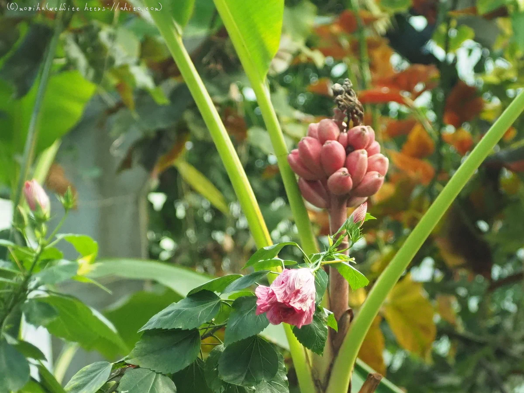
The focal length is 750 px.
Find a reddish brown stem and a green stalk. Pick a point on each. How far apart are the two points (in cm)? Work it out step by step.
Reddish brown stem: at (336, 277), depth ≈ 97.1 cm
Green stalk: at (212, 125), depth ≈ 101.2 cm
Offset across the image ≈ 25.6 cm
Depth offset = 101.2 − 97.1 = 4.1 cm
Total distance = √(offset across the image² + depth offset²) = √(25.6² + 4.1²) = 25.9 cm
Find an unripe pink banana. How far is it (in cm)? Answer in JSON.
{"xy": [311, 154], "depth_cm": 96.2}
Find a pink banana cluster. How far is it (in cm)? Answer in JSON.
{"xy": [338, 164], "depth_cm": 96.0}
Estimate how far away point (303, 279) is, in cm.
74.1
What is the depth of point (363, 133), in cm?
97.3
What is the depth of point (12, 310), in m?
1.015
